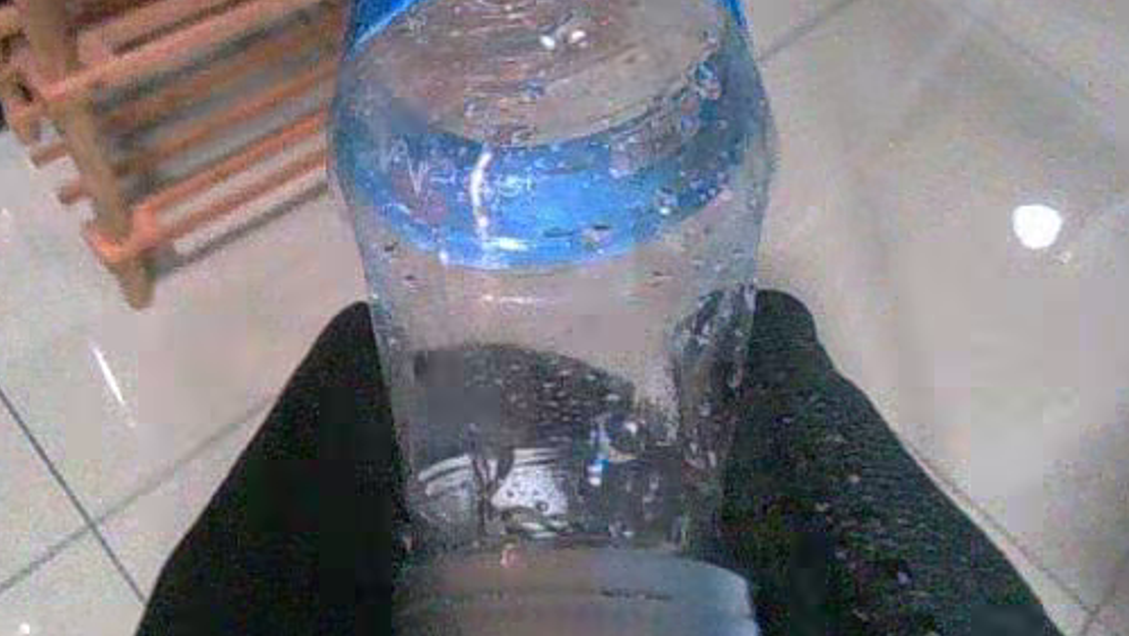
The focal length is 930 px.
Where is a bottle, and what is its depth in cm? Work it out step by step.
Location: (553, 164)
Edges: (365, 277), (755, 276)
Span in the image = √((755 - 365)² + (277 - 276)²) = 390 px
Real span ≈ 3.3 cm
Depth = focal length × real span / span in the image = 930 × 3.3 / 390 = 7.9 cm
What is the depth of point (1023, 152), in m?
0.930
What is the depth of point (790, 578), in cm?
6.5
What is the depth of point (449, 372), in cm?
7.4
